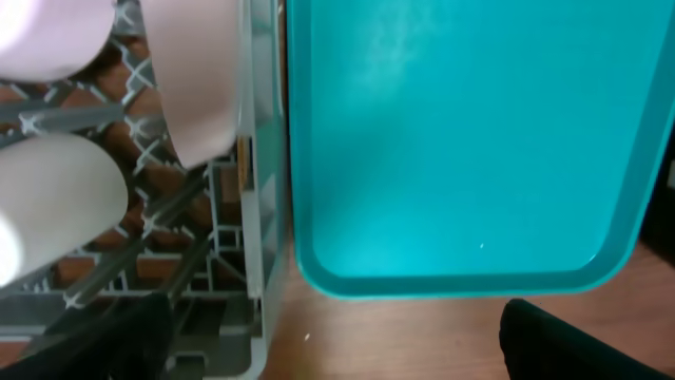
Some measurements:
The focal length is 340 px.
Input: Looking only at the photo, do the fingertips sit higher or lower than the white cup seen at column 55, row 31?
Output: lower
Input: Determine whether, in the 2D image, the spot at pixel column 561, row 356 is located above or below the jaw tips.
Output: below
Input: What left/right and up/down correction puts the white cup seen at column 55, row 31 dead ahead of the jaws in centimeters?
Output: 14.1 cm to the left; 6.9 cm up
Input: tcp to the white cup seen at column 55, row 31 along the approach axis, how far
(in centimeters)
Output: 11.7 cm
